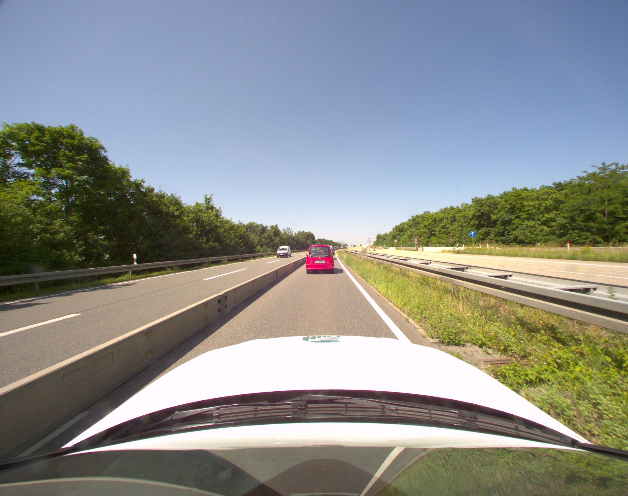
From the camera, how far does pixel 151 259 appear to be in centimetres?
1707

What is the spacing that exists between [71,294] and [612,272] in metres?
18.7

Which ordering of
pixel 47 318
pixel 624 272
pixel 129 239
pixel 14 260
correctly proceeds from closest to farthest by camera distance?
1. pixel 47 318
2. pixel 624 272
3. pixel 14 260
4. pixel 129 239

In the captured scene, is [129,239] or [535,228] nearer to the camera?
[129,239]

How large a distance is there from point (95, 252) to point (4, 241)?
3.86m

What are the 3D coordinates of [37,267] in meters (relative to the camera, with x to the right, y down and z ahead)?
(-11.88, 0.87, 9.95)

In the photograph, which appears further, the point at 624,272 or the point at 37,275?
the point at 37,275

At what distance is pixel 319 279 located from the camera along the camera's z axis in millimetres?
10907

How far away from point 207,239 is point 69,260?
14995 millimetres

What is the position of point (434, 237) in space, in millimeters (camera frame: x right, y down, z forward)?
(32080, -2500, 65014)

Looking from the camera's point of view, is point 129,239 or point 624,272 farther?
point 129,239

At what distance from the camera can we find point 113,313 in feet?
18.5

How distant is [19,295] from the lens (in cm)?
783

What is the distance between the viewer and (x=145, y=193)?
1826cm

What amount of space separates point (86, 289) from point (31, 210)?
18.1 ft

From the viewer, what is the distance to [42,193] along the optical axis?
12.3 m

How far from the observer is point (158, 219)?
19.9 metres

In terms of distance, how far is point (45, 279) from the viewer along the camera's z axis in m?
8.69

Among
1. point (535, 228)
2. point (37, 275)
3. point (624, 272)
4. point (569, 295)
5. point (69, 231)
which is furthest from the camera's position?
point (535, 228)

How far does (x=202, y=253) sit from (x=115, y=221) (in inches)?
302

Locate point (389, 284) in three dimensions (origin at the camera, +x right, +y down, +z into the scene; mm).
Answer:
(2180, 1140, 7161)

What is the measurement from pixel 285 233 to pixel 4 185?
62.1m

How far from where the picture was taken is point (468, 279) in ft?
14.8
